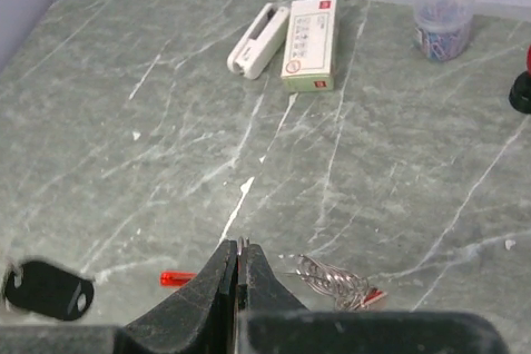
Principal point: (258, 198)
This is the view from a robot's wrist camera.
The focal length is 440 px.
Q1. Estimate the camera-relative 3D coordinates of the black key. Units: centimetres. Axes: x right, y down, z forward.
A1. (-8.7, 3.9, 18.3)

